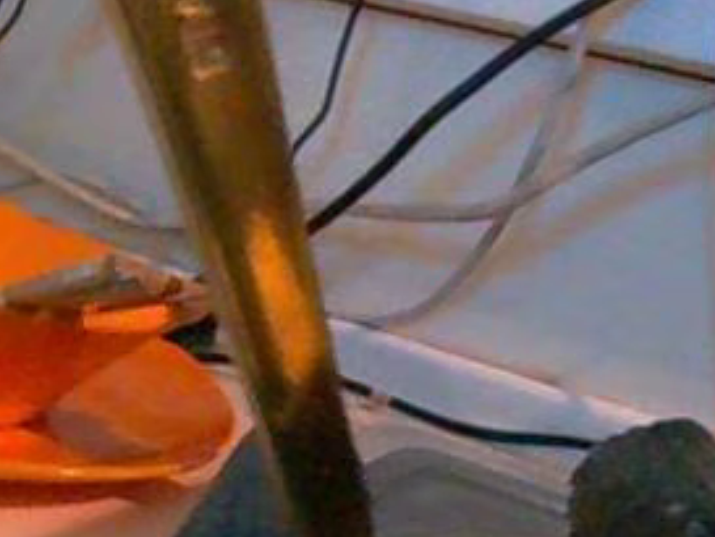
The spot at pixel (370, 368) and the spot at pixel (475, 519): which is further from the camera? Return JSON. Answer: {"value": "spot at pixel (370, 368)"}
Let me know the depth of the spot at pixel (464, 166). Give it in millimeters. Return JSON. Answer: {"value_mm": 524}
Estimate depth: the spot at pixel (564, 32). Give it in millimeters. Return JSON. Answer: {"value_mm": 484}
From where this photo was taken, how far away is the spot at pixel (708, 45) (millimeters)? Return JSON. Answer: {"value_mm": 471}
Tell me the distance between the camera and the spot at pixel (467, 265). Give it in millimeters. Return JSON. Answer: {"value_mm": 527}
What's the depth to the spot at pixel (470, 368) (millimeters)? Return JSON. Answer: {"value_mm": 529}
